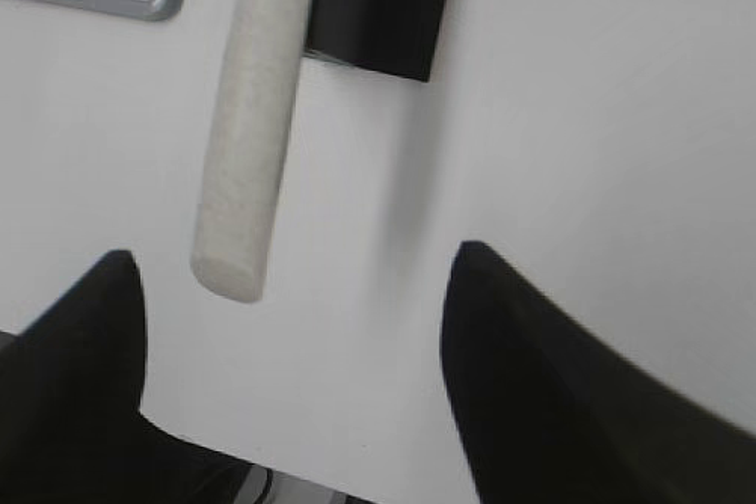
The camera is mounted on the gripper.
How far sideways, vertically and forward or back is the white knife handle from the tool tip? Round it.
0.01 m left; 0.02 m up; 0.08 m forward
